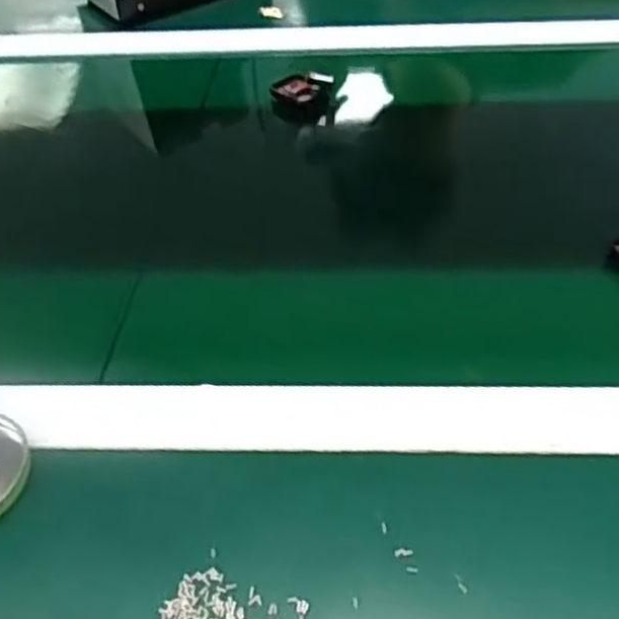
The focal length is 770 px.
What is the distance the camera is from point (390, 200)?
43.44 inches

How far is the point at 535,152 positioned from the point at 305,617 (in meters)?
0.951

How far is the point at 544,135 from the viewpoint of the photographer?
1134mm

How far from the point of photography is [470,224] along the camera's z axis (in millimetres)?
1157

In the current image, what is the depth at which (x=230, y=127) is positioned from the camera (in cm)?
90.8

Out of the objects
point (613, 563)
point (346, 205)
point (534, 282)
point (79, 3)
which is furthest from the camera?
point (346, 205)

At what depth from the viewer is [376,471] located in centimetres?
37.8

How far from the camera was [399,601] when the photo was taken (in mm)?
335

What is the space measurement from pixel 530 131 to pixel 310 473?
2.913ft

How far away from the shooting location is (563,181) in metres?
1.158

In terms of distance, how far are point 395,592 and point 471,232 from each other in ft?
2.888

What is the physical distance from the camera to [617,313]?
45.9 cm

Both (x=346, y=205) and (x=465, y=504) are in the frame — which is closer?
(x=465, y=504)

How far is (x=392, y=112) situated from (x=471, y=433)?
0.754 meters

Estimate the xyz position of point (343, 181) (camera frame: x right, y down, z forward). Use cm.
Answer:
(4.8, -17.6, 105.6)

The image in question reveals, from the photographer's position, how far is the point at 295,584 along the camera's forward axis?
343mm

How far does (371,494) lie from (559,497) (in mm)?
88

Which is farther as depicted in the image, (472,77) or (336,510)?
(472,77)

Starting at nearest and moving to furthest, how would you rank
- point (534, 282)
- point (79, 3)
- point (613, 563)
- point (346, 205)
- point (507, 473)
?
point (613, 563), point (507, 473), point (534, 282), point (79, 3), point (346, 205)

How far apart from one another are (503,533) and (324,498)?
0.083m

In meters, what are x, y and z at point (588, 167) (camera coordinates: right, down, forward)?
(0.427, -0.217, 1.153)

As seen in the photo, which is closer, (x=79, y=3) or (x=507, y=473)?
(x=507, y=473)

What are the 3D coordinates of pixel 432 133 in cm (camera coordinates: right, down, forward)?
(17.7, -25.5, 109.6)
